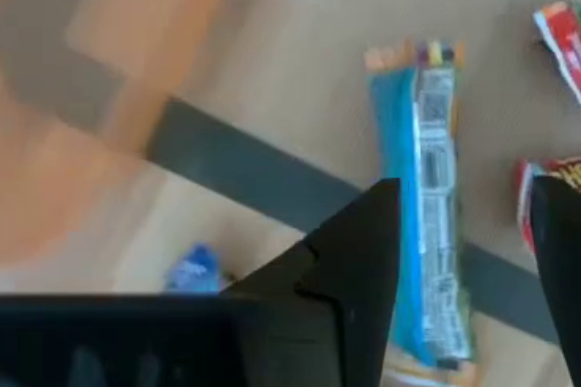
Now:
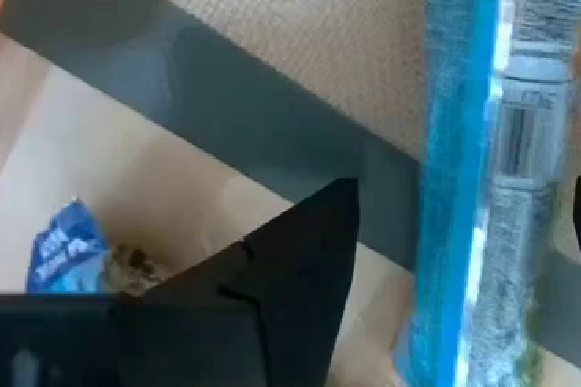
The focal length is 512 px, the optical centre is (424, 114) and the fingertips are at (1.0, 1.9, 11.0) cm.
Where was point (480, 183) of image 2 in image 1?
[416, 196]
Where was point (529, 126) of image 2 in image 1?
[436, 161]
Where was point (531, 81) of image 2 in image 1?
[432, 139]
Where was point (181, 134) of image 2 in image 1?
[247, 204]
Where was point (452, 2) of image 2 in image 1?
[390, 110]
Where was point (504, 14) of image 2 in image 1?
[415, 111]
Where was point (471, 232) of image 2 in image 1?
[415, 228]
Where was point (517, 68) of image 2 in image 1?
[425, 134]
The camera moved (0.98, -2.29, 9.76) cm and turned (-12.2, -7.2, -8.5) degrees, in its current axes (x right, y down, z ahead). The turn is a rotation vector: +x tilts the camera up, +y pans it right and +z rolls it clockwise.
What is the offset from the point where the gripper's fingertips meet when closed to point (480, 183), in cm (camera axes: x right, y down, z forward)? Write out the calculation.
Same point in image 1: (416, 196)
Lens distortion: small
With the camera's turn undone = (416, 196) rotated by (12.2, 7.2, 8.5) degrees = (476, 89)
Shift in y = 89 - 183 = -94 px
Pixels from centre = 89 - 114 = -25 px
Depth = (focal length × move down - pixels from centre × move ahead) / shift = (512 × (-2.29) - (-25) × 9.76) / (-94) = (-1172.48 - (-244)) / (-94) = -928.48 / (-94) = 9.9 cm
Right of the camera = (x - centre x) × depth / focal length = (480 - 424) × 9.9 / 512 = 1.1 cm
Down from the camera = (y - centre y) × depth / focal length = (183 - 114) × 9.9 / 512 = 1.3 cm
From the fingertips = (right, down, depth) - fingertips = (1.1, 1.3, 9.9) - (1.0, 1.9, 11.0) = (0.1, -0.6, -1.1) cm
If I closed now, would that point be between the fingertips? yes
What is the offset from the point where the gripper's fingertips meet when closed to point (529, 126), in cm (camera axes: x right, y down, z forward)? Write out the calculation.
Same point in image 1: (436, 161)
Lens distortion: small
With the camera's turn undone = (436, 161) rotated by (12.2, 7.2, 8.5) degrees = (502, 58)
Shift in y = 58 - 126 = -68 px
Pixels from centre = 58 - 114 = -56 px
Depth = (focal length × move down - pixels from centre × move ahead) / shift = (512 × (-2.29) - (-56) × 9.76) / (-68) = (-1172.48 - (-546.56)) / (-68) = -625.92 / (-68) = 9.2 cm
Right of the camera = (x - centre x) × depth / focal length = (529 - 424) × 9.2 / 512 = 1.9 cm
Down from the camera = (y - centre y) × depth / focal length = (126 - 114) × 9.2 / 512 = 0.2 cm
From the fingertips = (right, down, depth) - fingertips = (1.9, 0.2, 9.2) - (1.0, 1.9, 11.0) = (0.9, -1.7, -1.8) cm
If I closed now, would that point be between the fingertips? no
